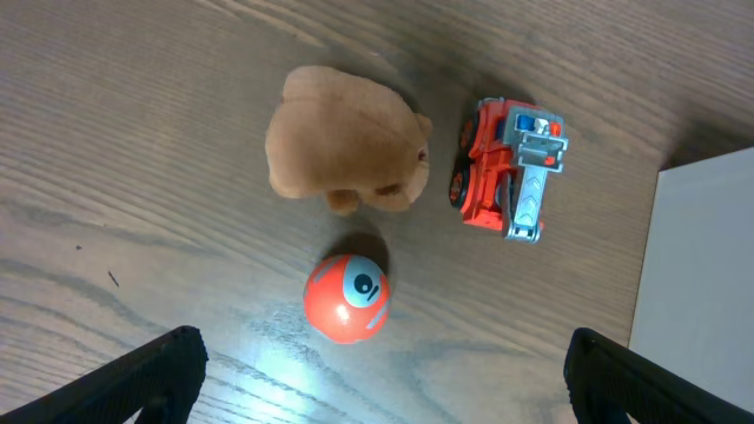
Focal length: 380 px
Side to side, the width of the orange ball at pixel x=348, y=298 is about 0.054 meters.
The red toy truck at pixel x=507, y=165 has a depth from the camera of 0.242 meters.
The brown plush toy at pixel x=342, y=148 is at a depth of 0.215 meters.
